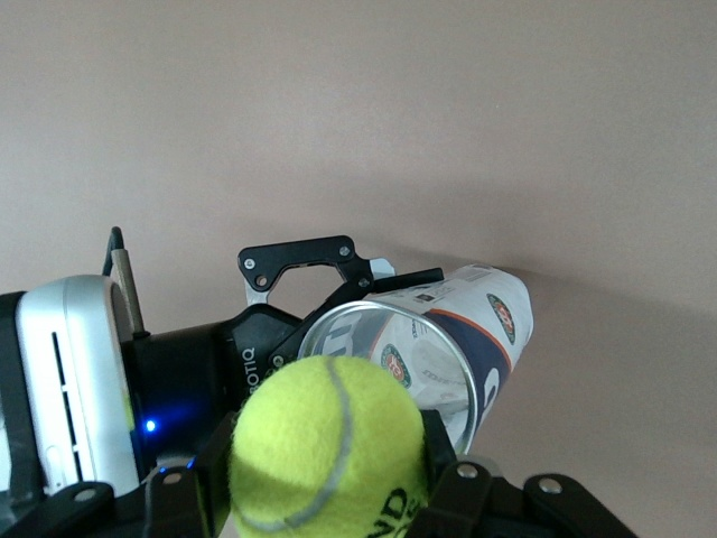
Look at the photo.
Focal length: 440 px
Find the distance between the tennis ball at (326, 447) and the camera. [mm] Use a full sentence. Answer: In camera coordinates, the tennis ball at (326, 447) has a depth of 114 mm.
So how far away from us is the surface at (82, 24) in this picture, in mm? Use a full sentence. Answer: The surface at (82, 24) appears at a camera distance of 590 mm.
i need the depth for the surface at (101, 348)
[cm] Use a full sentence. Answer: In camera coordinates, the surface at (101, 348) has a depth of 13.6 cm.
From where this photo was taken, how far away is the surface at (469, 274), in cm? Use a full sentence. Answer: From where the picture was taken, the surface at (469, 274) is about 26.0 cm away.
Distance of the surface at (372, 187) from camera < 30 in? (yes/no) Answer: yes
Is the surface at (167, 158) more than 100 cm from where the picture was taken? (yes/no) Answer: no
